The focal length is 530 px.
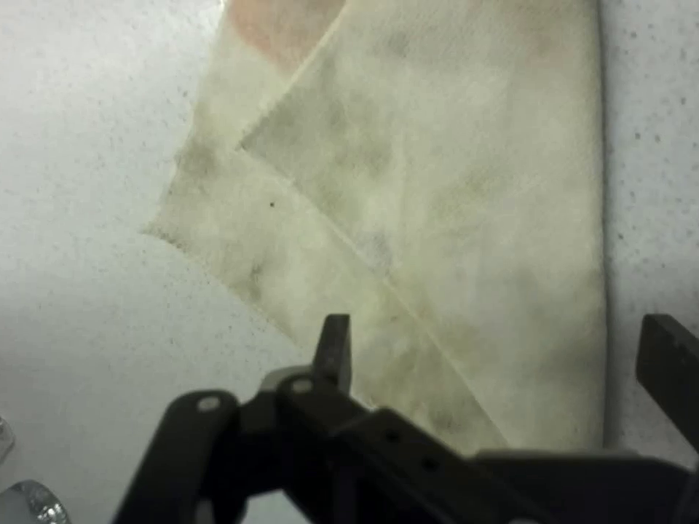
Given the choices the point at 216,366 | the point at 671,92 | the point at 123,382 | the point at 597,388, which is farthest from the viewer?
the point at 123,382

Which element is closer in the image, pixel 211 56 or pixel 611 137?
pixel 611 137

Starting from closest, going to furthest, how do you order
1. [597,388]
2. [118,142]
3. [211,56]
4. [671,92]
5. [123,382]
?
[671,92]
[597,388]
[211,56]
[118,142]
[123,382]

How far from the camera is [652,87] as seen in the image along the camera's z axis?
18.0cm

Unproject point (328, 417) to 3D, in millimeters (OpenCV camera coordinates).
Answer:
(-4, 30, 105)

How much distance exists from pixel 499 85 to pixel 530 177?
0.038m

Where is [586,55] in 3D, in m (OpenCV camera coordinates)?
(0.081, -0.071, 0.178)

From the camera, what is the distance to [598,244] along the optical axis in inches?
8.04

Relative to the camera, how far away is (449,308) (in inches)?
9.75

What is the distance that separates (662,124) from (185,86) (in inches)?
8.80

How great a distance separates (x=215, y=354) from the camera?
1.109 feet

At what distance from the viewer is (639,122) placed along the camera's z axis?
0.185 metres

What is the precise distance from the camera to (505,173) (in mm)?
215

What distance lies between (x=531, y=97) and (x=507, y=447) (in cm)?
15.7

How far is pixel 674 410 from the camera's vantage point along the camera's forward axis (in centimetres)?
13.4

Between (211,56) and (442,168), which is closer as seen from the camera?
(442,168)

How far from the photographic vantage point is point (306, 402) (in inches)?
4.37

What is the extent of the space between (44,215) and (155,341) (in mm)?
115

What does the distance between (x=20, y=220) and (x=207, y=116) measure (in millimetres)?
197

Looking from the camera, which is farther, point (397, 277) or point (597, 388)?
point (397, 277)

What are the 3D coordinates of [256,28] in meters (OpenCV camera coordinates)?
(-0.043, -0.108, 0.252)

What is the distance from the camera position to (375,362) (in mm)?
277

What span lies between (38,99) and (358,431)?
0.339m
